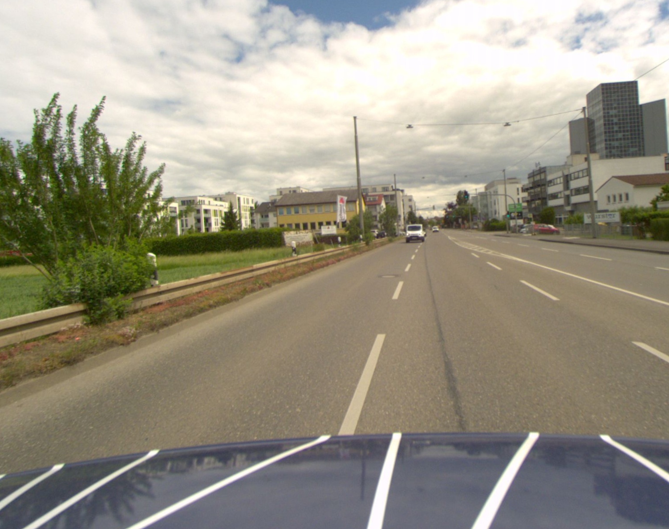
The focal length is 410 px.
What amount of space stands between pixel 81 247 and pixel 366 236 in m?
25.6

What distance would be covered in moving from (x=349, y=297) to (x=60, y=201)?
230 inches

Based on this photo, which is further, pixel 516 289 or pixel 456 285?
pixel 456 285

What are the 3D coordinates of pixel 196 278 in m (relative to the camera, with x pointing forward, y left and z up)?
(24.05, 7.31, -0.67)

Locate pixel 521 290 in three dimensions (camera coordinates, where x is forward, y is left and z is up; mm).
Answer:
(9705, -4792, -658)

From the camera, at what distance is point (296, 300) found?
1031 centimetres

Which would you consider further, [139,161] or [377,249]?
[377,249]

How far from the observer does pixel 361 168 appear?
31.6 meters

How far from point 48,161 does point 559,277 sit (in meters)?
11.9

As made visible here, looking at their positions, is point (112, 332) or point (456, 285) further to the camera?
point (456, 285)

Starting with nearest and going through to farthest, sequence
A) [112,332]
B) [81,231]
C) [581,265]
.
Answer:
1. [112,332]
2. [81,231]
3. [581,265]

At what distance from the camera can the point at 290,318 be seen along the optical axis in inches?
324

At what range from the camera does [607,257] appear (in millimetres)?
16278

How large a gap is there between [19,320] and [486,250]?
21802 mm

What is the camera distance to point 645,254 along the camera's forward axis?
17.0 metres

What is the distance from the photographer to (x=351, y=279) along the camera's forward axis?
44.3ft

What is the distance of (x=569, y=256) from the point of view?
17.9 metres

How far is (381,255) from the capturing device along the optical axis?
82.9ft

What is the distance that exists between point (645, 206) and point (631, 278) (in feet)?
140

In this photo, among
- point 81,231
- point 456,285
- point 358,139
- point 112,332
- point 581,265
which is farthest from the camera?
point 358,139

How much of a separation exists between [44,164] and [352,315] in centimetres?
522

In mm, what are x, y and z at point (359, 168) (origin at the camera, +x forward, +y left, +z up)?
(31550, -2229, 7635)

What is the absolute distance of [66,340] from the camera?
19.4ft
